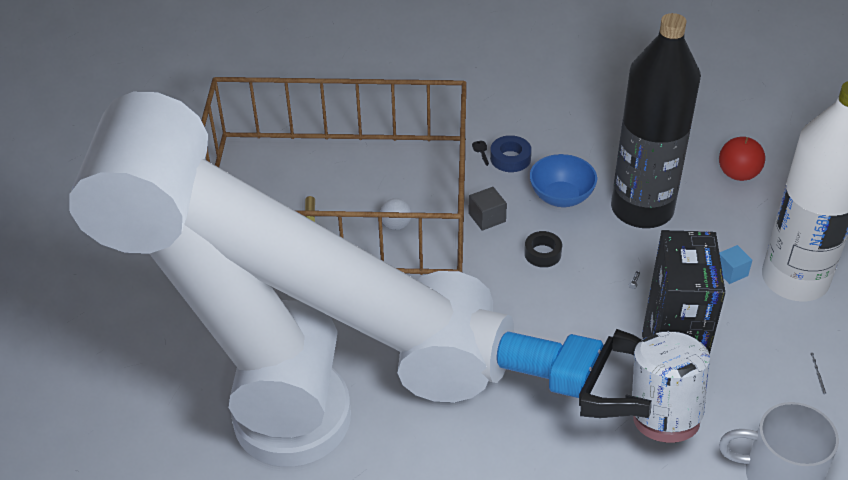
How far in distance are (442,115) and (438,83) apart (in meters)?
0.125

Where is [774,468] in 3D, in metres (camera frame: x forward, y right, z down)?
(1.257, 0.377, 0.246)

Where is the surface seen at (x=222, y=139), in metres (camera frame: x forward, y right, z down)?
(1.727, -0.298, -0.149)

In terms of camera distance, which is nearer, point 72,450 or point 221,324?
point 221,324

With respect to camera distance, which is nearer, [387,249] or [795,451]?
[795,451]

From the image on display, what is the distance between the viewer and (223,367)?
1.440m

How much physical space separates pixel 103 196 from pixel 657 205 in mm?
789

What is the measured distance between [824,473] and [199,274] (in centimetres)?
69.7

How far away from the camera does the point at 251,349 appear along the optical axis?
123.2 centimetres

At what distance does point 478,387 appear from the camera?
1351 millimetres

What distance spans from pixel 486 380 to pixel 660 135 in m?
0.396

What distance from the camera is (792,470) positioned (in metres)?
1.243

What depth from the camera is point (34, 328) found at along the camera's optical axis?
1488 mm

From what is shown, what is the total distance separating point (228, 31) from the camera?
75.95 inches

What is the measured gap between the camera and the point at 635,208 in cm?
157.6

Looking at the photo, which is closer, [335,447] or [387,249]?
[335,447]

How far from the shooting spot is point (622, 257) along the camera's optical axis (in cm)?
156.0
